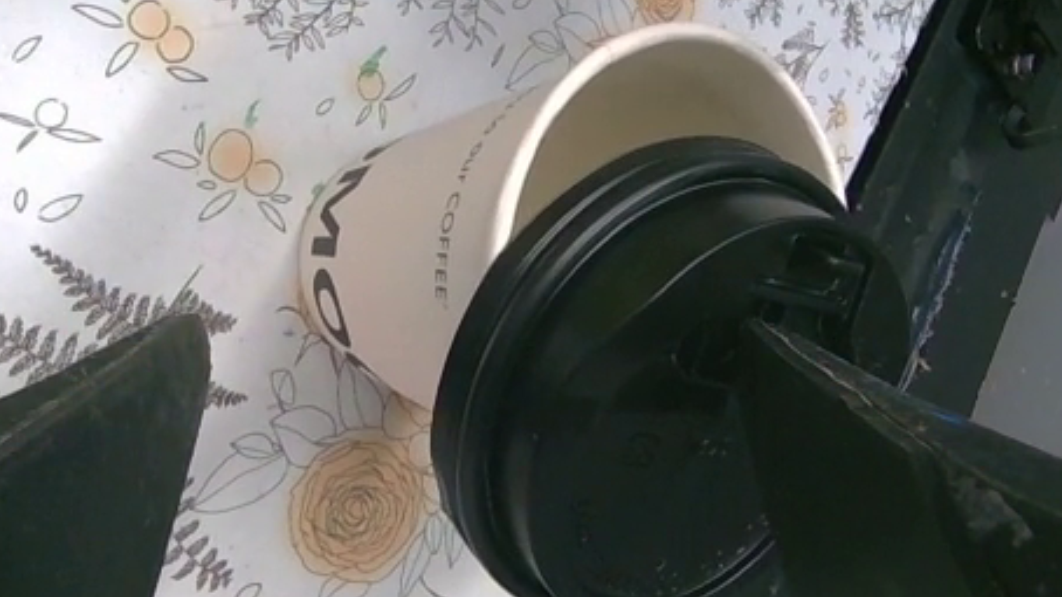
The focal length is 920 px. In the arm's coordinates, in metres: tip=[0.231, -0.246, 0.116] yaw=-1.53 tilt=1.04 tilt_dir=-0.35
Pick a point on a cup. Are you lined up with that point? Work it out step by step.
Cup: pixel (408, 228)
Where the gripper would land if lowered straight down: (471, 341)
Error right in the image ≈ 0.003 m
Error up in the image ≈ 0.020 m
Image right, in the arm's axes = (cos(yaw), sin(yaw)) = (cos(-1.53), sin(-1.53)) = (0.041, -0.999)
Image up, in the arm's axes = (-sin(yaw), cos(yaw)) = (0.999, 0.041)
Move = error right · image right + error up · image up = 0.003 · (0.041, -0.999) + 0.020 · (0.999, 0.041) = (0.020, -0.002) m
Goal = tip + move = (0.231, -0.246) + (0.020, -0.002) = (0.251, -0.248) m
Distance to move = √(0.020² + (-0.002)²) = 0.02010 m
Lined up (within 0.02 m)? 0.02010 ≥ 0.02, so no
